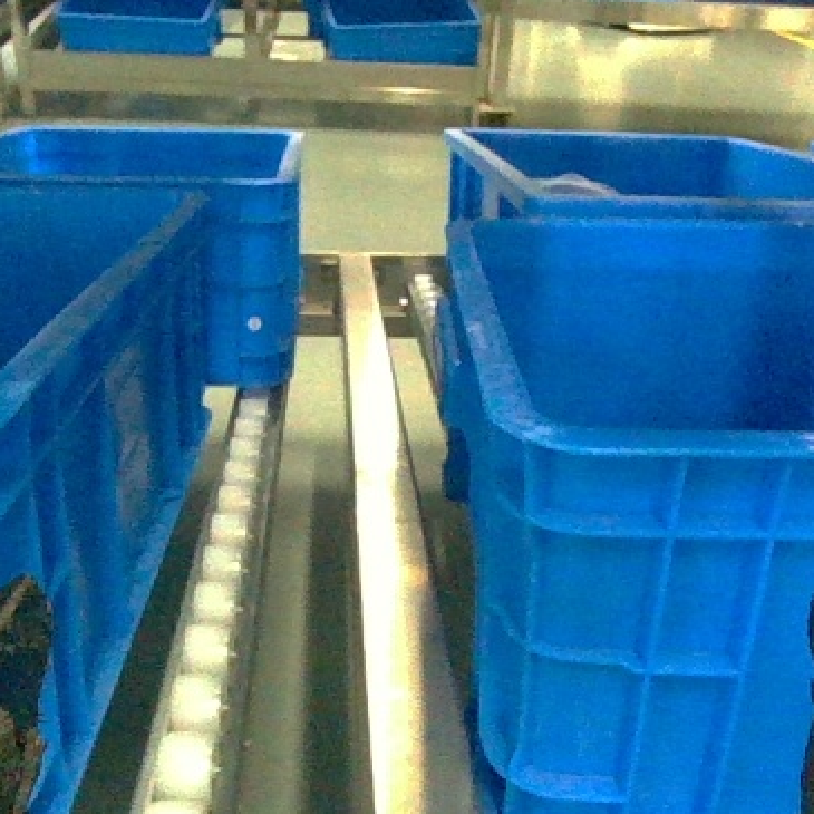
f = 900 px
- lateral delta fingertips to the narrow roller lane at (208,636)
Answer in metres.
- That's 0.079 metres to the left.
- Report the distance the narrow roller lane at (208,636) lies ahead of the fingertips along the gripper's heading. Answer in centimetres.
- About 24.8 centimetres, forward only.
